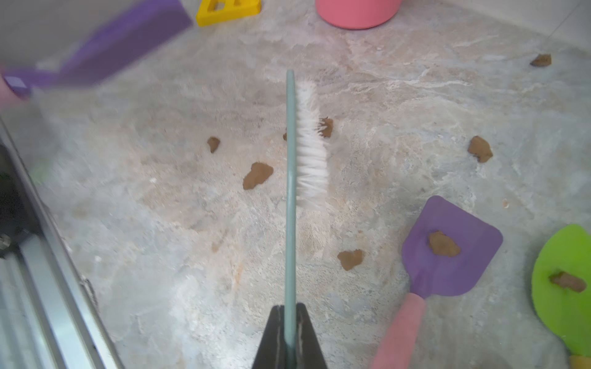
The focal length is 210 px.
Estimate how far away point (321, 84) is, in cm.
33.9
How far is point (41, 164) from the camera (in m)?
0.33
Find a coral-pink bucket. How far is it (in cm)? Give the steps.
Location: (351, 14)
Edge pixels: (319, 14), (394, 14)
Span in the image = 394 - 319 = 75 px
Real span ~ 13.4 cm
Depth = focal length * real span / span in the image = 210 * 13.4 / 75 = 37.5 cm
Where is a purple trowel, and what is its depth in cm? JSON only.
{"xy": [444, 275], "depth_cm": 20.9}
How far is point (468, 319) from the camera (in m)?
0.20
